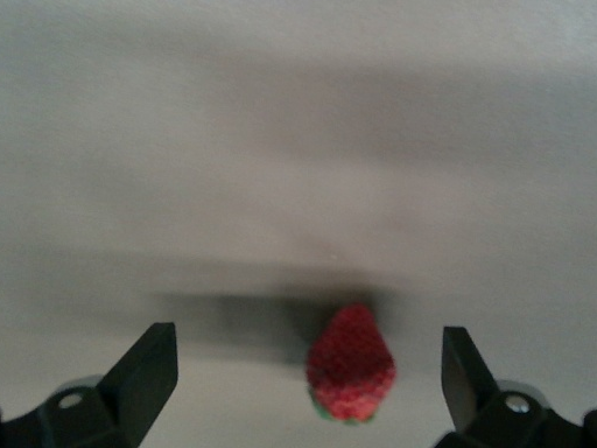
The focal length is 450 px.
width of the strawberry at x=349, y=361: 1 in.
